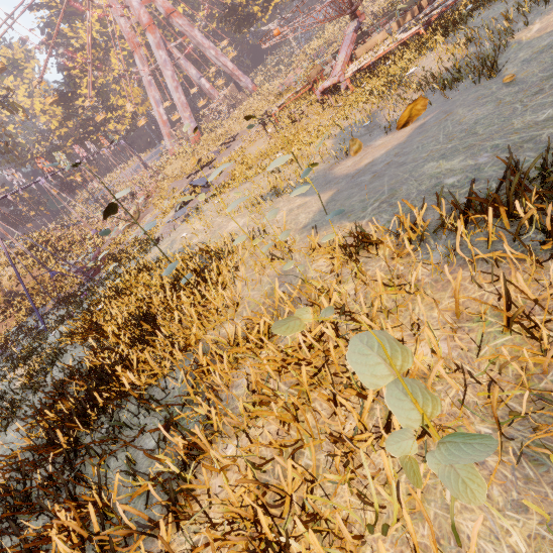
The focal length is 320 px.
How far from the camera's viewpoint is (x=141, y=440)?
3.78 meters

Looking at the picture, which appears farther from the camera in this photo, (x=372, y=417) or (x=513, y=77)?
(x=513, y=77)

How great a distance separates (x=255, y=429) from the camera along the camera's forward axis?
279cm

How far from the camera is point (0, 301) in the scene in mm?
22470

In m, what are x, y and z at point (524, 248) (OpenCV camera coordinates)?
(2.09, -0.24, 2.86)

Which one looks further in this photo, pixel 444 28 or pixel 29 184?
pixel 29 184

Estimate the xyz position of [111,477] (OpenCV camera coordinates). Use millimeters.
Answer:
(-1891, 2297, 3627)

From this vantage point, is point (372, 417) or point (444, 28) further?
point (444, 28)

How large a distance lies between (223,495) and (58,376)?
5.28 meters

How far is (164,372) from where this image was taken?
405cm

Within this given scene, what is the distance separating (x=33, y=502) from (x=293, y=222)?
219 inches

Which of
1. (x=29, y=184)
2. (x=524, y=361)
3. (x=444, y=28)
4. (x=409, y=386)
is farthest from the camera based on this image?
(x=29, y=184)

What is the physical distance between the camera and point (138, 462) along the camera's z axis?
3539 mm

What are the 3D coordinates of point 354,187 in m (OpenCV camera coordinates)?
(1.45, -1.68, 6.12)

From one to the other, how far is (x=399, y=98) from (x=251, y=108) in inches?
1190

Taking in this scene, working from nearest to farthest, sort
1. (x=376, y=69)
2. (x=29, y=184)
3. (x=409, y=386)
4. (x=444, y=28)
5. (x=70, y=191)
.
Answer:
(x=409, y=386) → (x=444, y=28) → (x=376, y=69) → (x=29, y=184) → (x=70, y=191)

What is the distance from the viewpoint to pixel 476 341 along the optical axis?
2474 mm

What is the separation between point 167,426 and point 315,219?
399 centimetres

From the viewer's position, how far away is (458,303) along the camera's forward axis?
2.53m

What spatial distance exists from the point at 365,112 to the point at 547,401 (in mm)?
10082

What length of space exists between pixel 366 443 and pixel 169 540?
1.77 metres

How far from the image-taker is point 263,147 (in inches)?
641

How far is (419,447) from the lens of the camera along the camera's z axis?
7.11 feet
